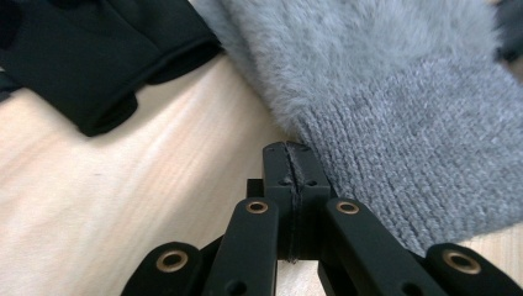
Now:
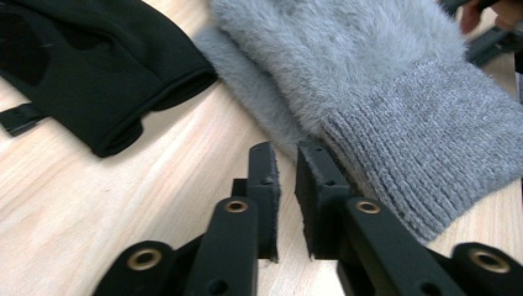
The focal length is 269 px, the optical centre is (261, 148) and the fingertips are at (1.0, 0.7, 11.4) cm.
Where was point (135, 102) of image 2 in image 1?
[128, 73]
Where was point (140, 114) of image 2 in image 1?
[134, 86]
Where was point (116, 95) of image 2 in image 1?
[106, 64]
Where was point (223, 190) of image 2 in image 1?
[230, 175]
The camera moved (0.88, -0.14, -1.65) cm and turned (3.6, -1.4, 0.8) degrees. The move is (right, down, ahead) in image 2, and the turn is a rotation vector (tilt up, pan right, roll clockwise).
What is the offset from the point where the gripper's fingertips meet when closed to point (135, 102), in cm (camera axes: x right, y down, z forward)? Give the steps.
Match in image 1: (128, 73)
Lens distortion: small
Corrected for the turn = (128, 73) rotated by (-3.6, 1.4, -0.8) degrees = (137, 93)
Parallax in y = 93 − 102 = -9 px, too small to triangulate
Depth ≈ 13.7 cm
Right of the camera = (x − centre x) × depth ÷ focal length = (135 − 261) × 13.7 ÷ 269 = -6.4 cm
Down from the camera = (y − centre y) × depth ÷ focal length = (102 − 148) × 13.7 ÷ 269 = -2.3 cm
Offset = (right, down, depth) − fingertips = (-6.4, -2.3, 13.7) − (1.0, 0.7, 11.4) = (-7.4, -3.0, 2.3) cm
Between the fingers? no
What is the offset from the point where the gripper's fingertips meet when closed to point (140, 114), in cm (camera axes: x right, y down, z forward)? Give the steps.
Match in image 1: (134, 86)
Lens distortion: small
Corrected for the turn = (134, 86) rotated by (-3.6, 1.4, -0.8) degrees = (143, 106)
Parallax in y = 106 − 114 = -8 px, too small to triangulate
Depth ≈ 13.6 cm
Right of the camera = (x − centre x) × depth ÷ focal length = (140 − 261) × 13.6 ÷ 269 = -6.1 cm
Down from the camera = (y − centre y) × depth ÷ focal length = (114 − 148) × 13.6 ÷ 269 = -1.7 cm
Offset = (right, down, depth) − fingertips = (-6.1, -1.7, 13.6) − (1.0, 0.7, 11.4) = (-7.1, -2.4, 2.2) cm
Between the fingers? no
